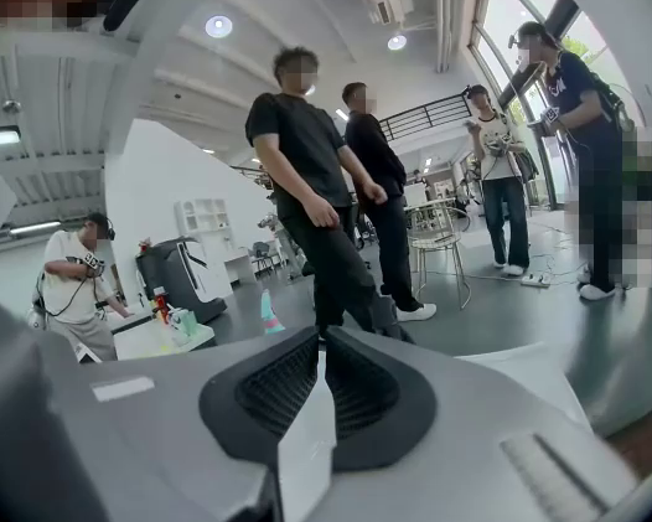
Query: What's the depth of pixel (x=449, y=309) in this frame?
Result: 1.244 meters
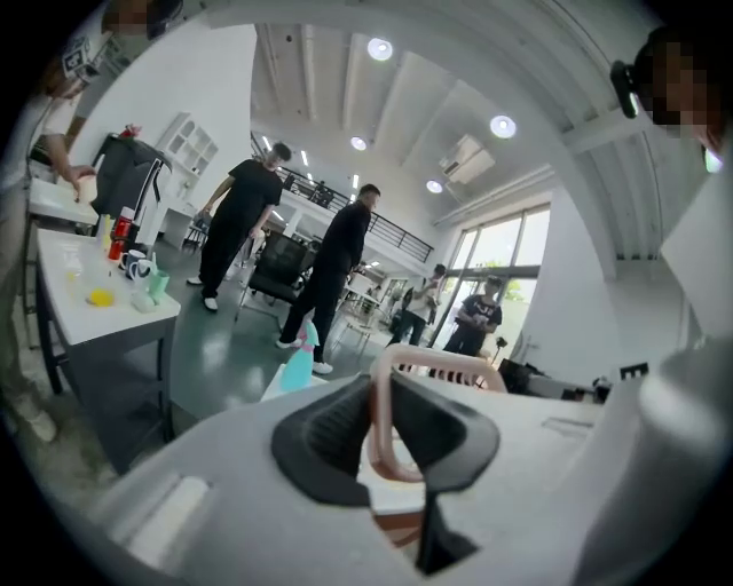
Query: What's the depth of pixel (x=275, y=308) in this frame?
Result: 2.225 meters
